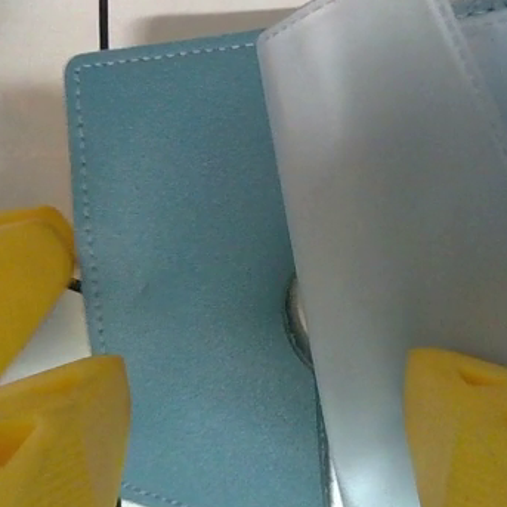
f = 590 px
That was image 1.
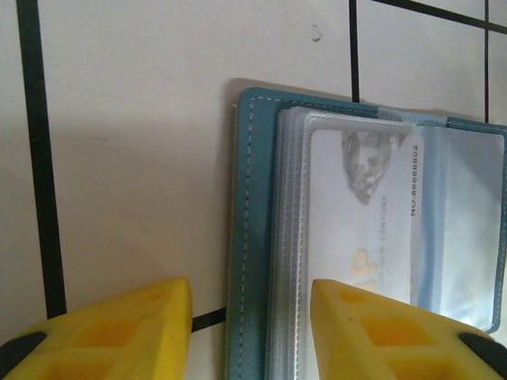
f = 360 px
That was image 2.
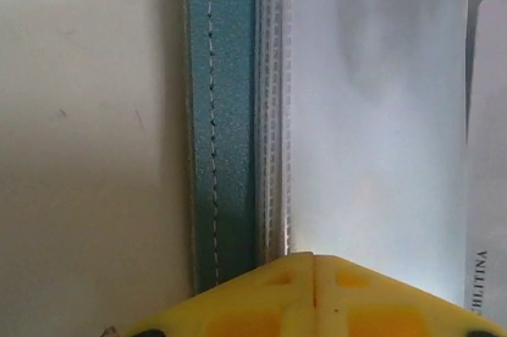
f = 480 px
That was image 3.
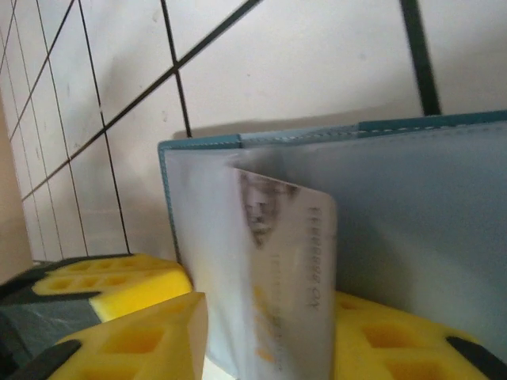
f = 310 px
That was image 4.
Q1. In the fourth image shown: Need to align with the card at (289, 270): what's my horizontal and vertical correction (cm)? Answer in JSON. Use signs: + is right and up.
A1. {"right_cm": 0.7, "up_cm": 2.1}

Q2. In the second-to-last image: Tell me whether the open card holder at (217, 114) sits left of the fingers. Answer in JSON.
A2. {"answer": true}

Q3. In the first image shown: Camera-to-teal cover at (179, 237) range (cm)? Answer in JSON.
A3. {"answer_cm": 11.5}

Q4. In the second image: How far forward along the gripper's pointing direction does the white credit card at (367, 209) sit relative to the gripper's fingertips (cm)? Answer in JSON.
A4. {"answer_cm": 2.7}

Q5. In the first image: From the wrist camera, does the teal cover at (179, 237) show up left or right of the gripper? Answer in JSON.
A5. {"answer": "left"}

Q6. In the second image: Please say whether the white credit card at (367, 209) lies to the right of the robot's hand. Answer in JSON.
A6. {"answer": true}

